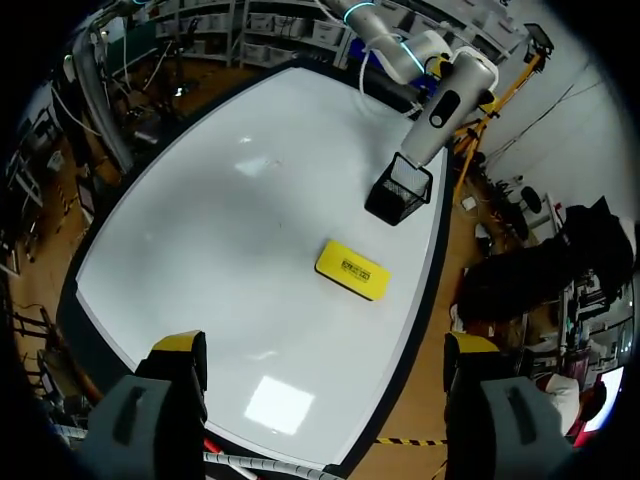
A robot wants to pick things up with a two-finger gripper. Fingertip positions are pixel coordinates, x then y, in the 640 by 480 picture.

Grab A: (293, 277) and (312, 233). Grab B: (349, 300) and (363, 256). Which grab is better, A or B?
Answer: B

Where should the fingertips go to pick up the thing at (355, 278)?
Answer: [[342, 300], [366, 254]]

